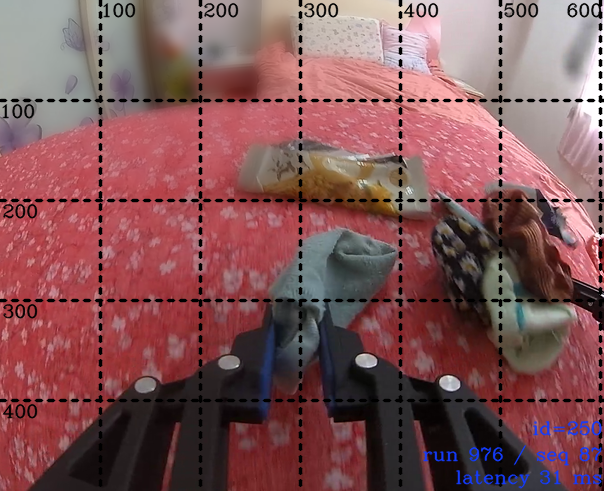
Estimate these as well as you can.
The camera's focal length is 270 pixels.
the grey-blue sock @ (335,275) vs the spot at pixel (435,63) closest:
The grey-blue sock @ (335,275)
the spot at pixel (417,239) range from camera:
19 centimetres
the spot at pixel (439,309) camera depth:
15 centimetres
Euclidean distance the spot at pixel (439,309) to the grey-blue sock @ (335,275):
8 centimetres
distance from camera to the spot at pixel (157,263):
16 centimetres
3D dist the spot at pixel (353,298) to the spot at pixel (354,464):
9 centimetres
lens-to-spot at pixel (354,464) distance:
10 centimetres
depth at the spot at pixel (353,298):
14 centimetres
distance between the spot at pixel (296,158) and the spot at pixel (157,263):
12 centimetres
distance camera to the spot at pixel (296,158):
20 centimetres
